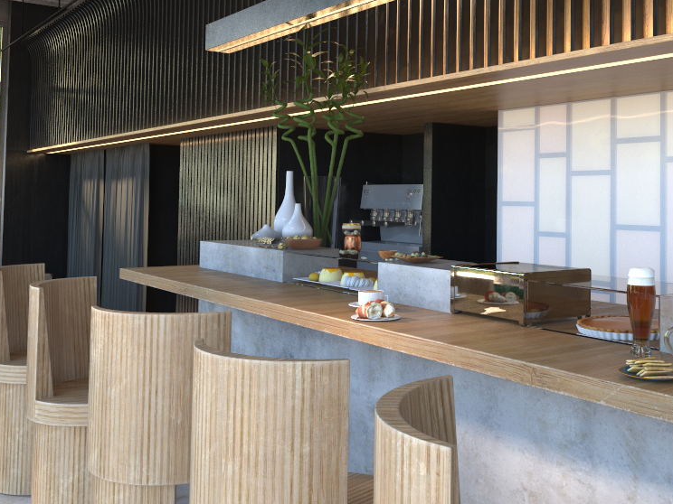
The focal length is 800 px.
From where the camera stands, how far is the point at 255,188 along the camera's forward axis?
6.71 m

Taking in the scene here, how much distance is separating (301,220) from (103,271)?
6478mm

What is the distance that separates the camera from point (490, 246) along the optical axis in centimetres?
608

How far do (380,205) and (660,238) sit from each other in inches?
111

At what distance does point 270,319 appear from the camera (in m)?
4.05

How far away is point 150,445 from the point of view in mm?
2426

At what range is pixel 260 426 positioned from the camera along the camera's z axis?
173 centimetres

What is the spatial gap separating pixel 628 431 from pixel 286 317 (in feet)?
4.36

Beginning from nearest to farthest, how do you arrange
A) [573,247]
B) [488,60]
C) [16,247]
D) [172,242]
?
[488,60] → [573,247] → [172,242] → [16,247]

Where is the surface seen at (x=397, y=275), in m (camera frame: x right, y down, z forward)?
(0.24, 0.09, 3.14)

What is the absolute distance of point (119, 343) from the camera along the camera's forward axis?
2441 mm

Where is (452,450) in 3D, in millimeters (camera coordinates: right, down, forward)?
(159, 267, 1108)

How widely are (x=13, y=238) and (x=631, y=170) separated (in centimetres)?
928

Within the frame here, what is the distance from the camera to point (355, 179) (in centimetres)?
679

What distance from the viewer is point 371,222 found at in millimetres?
6396

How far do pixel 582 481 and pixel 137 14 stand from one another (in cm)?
656

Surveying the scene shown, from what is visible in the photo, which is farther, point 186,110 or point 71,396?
point 186,110

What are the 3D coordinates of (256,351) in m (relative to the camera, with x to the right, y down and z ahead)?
(-0.39, 0.49, 4.20)

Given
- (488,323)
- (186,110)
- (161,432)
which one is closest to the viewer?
(161,432)

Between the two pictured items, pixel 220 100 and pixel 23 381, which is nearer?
pixel 23 381

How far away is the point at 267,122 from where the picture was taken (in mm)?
6134

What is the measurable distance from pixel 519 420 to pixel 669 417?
0.97 meters

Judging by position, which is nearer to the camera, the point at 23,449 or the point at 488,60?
the point at 488,60
